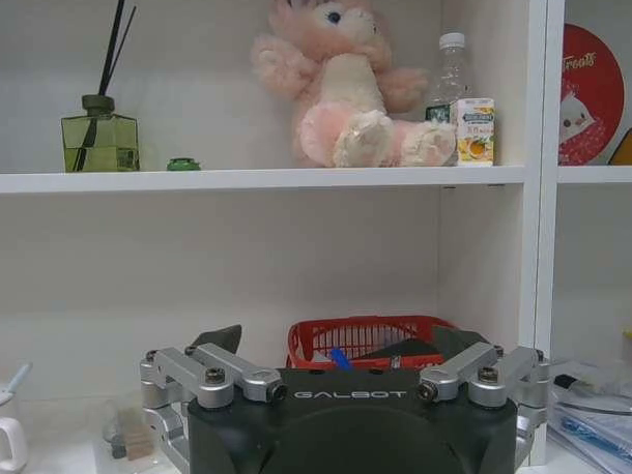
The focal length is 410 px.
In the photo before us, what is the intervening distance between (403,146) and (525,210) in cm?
15.0

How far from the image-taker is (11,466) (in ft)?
1.47

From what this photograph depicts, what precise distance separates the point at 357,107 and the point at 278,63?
0.351ft

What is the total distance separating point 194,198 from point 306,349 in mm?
296

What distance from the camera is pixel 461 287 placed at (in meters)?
0.60

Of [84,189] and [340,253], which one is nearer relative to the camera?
[84,189]

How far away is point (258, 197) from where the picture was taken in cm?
64.4

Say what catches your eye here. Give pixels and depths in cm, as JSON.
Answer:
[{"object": "red basket", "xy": [366, 339], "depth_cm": 67.0}]

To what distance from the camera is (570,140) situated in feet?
1.98

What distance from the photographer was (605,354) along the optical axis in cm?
72.7

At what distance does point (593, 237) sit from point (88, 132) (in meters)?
0.82

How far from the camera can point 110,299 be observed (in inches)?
25.39

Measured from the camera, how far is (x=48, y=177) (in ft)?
1.29

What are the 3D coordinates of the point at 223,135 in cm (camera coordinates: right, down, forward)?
(-14.4, -15.9, 63.6)

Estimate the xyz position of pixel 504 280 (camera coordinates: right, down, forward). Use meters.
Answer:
(0.222, 0.052, 0.481)

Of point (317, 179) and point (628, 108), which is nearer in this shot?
point (317, 179)

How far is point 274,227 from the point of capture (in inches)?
25.73

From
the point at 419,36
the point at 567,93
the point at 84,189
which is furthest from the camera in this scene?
the point at 419,36
